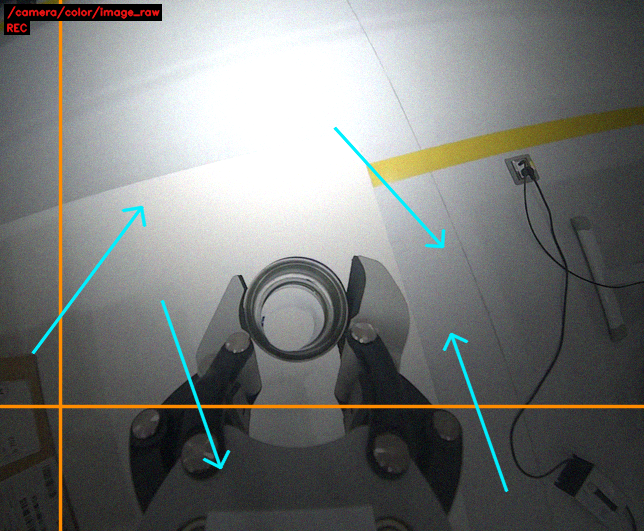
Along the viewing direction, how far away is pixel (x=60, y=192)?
92.9 cm

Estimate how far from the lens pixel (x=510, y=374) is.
88.9 cm

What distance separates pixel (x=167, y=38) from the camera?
109.3 cm

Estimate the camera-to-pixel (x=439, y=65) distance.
114.5 cm

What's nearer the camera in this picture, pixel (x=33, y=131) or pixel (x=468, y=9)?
pixel (x=33, y=131)

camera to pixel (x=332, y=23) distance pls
115.5 cm

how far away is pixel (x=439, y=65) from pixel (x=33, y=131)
186.7 cm

